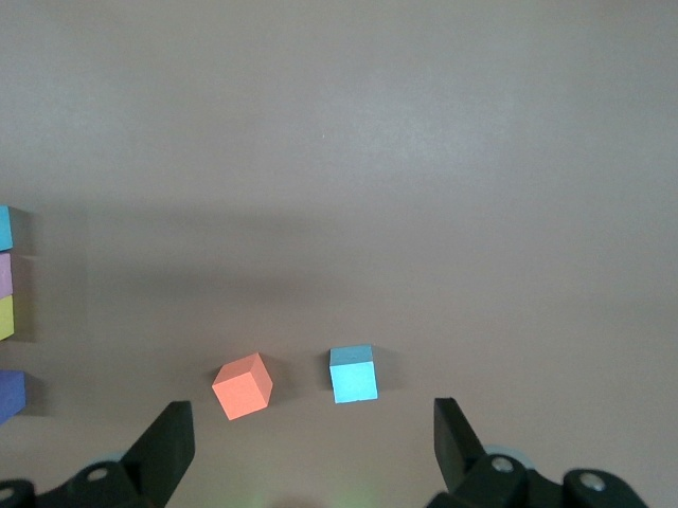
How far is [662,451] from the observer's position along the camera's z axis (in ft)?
2.187

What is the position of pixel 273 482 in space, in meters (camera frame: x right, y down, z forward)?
(-0.112, 0.376, 0.675)

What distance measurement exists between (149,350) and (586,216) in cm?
67.4

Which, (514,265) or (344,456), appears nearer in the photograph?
(514,265)

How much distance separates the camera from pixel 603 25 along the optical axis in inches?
20.79

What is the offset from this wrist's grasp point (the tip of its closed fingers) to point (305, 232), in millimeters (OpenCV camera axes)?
(-40, -93, 421)

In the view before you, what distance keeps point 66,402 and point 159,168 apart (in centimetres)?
40.3

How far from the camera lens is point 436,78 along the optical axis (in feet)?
1.775

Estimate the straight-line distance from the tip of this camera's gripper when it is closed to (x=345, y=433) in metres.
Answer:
0.542

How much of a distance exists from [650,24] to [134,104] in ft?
2.251

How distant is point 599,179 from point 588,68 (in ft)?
0.490

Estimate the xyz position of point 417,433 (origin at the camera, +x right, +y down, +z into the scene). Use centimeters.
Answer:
(12.3, 28.6, 65.6)

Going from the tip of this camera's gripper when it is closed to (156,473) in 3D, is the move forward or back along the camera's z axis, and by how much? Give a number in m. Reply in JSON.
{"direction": "back", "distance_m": 0.044}

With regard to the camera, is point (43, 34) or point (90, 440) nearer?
point (43, 34)

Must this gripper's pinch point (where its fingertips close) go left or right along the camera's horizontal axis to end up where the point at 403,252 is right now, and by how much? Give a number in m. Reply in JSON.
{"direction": "right", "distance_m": 0.099}

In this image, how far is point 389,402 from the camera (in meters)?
0.644

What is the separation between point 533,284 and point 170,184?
1.778ft

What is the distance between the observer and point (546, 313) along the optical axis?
61.3 cm

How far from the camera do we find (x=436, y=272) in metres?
0.598

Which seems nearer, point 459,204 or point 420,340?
point 459,204

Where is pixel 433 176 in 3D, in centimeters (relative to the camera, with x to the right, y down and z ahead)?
(12.8, -11.0, 56.9)

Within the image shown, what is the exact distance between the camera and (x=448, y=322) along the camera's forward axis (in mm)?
615

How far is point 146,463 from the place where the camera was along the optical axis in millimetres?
114

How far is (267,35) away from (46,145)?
1.108ft

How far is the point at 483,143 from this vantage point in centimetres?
56.0
